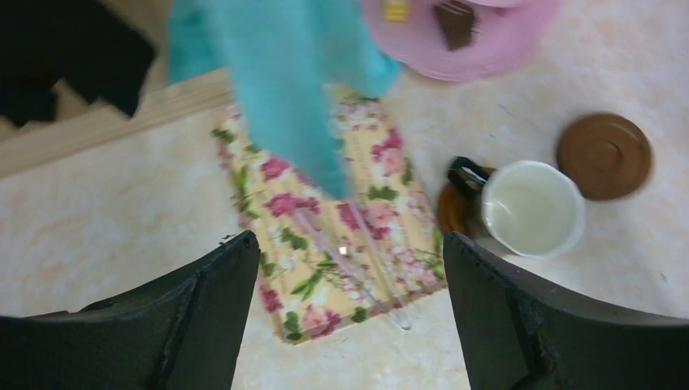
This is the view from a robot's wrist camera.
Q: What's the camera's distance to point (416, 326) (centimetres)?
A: 39.9 centimetres
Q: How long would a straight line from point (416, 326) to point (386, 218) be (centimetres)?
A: 12.7 centimetres
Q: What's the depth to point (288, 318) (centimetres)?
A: 40.2 centimetres
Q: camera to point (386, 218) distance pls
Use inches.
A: 16.4 inches
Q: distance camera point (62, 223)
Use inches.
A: 16.9 inches
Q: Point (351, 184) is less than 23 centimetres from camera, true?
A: No
